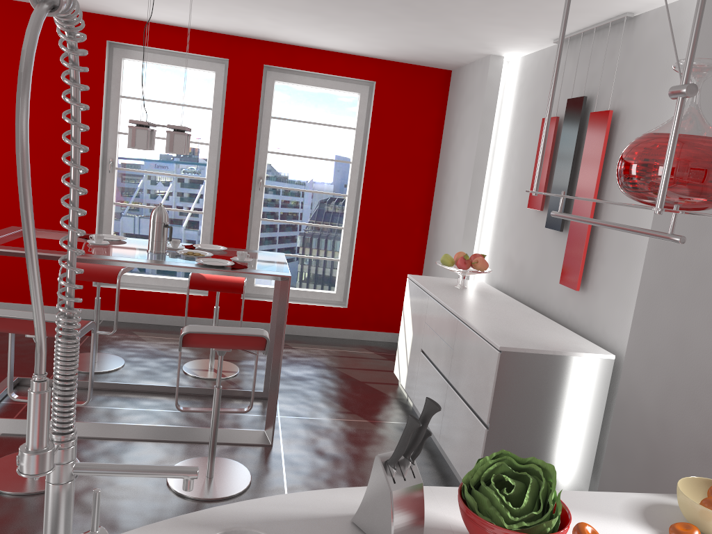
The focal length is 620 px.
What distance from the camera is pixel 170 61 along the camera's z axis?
17.5 feet

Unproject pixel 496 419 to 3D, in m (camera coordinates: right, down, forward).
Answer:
(0.68, 0.74, 3.00)

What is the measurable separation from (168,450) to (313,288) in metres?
2.77

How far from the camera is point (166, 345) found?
5048mm

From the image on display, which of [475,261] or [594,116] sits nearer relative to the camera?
[594,116]

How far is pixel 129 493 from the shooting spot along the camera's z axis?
2.89 meters

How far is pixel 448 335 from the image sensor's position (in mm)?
3656

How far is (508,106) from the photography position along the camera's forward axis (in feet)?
15.8

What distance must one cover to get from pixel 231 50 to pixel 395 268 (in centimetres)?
245

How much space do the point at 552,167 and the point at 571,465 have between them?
6.21ft

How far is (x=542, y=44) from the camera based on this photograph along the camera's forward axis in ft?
13.8

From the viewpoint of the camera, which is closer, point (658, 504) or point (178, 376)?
point (658, 504)

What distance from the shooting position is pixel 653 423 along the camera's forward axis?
2521mm

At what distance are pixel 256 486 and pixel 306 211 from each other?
3.14m

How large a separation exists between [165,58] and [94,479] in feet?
12.1

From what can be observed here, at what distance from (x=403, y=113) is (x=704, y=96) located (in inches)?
135

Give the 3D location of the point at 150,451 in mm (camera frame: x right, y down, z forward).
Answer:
(-1101, 989, 3303)

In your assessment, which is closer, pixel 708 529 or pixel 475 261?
pixel 708 529

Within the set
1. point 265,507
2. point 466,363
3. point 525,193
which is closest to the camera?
point 265,507

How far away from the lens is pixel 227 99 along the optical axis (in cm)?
536

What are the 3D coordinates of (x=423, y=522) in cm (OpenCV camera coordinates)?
(14, 53, 127)

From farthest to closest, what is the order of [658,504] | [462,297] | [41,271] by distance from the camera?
[41,271] → [462,297] → [658,504]

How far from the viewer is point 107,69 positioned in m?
5.25
